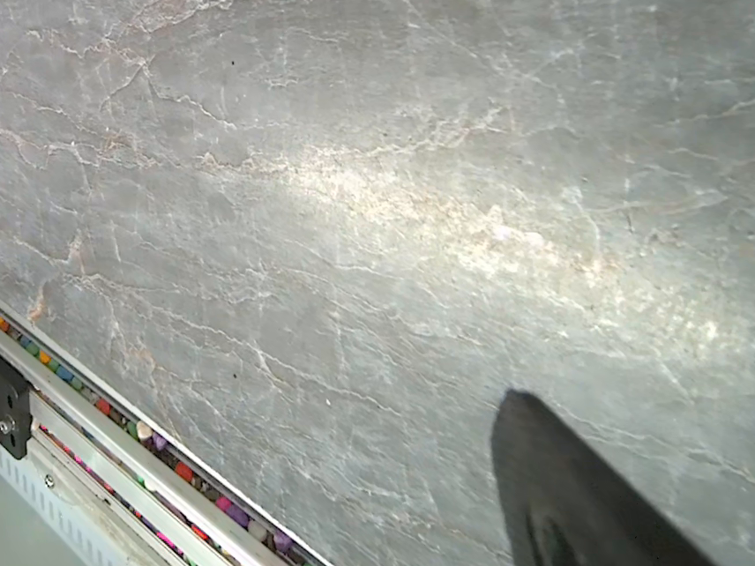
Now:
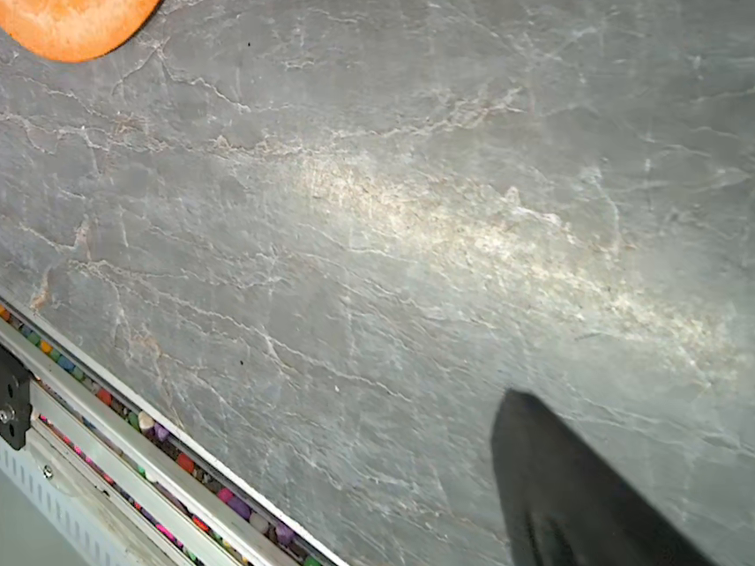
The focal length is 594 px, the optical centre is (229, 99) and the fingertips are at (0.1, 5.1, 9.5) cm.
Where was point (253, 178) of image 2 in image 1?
[241, 195]
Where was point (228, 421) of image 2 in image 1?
[224, 433]
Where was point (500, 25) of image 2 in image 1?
[479, 45]
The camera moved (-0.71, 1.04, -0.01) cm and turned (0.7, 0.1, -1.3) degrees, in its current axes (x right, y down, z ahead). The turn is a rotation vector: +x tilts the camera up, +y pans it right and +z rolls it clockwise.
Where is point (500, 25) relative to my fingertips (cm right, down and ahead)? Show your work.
Match in image 1: (479, 45)
Lens distortion: small
With the camera's turn undone = (479, 45) rotated by (-0.7, -0.1, 1.3) degrees = (479, 58)
Parallax in y = 58 − 25 = 33 px
Pixels from centre = 58 − 99 = -41 px
Depth = (focal length × move down − pixels from centre × move ahead) ÷ parallax = (594 × 1.04 − (-41) × (-0.01)) ÷ 33 = (617.76 − 0.41) ÷ 33 = 617.35 ÷ 33 = 18.7 cm
Right of the camera = (x − centre x) × depth ÷ focal length = (500 − 229) × 18.7 ÷ 594 = 8.5 cm
Down from the camera = (y − centre y) × depth ÷ focal length = (25 − 99) × 18.7 ÷ 594 = -2.3 cm
From the fingertips = (right, down, depth) − fingertips = (8.5, -2.3, 18.7) − (0.1, 5.1, 9.5) = (8.4, -7.4, 9.2) cm
Between the fingers? no
